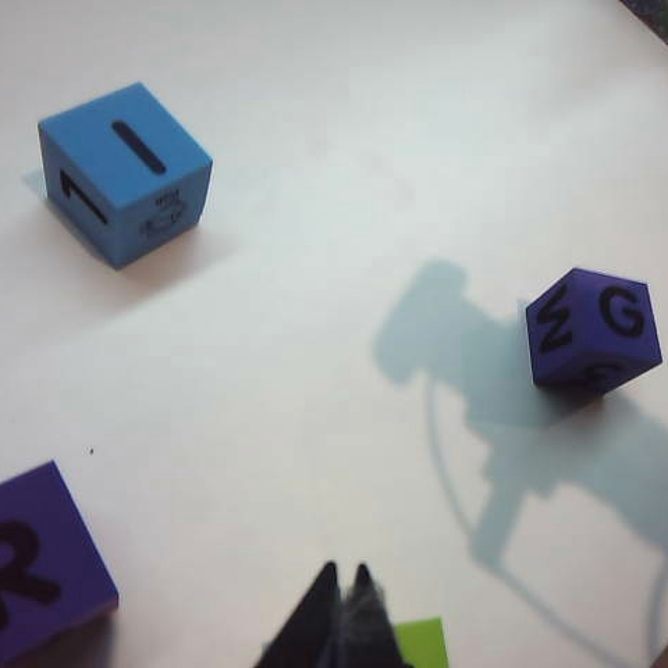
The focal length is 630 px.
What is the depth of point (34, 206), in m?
0.301
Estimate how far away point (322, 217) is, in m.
0.362
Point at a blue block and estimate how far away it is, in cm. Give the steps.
Pixel: (125, 173)
Opposite edges: (69, 218), (175, 120)
Size in pixels = sqrt((175 - 69)^2 + (218 - 120)^2) = 144 px
Real size ≈ 6.7 cm
Depth = focal length * real size / size in pixels = 630 * 6.7 / 144 = 29.3 cm
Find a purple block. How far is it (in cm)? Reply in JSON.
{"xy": [29, 578], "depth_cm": 19.8}
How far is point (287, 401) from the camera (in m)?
0.308
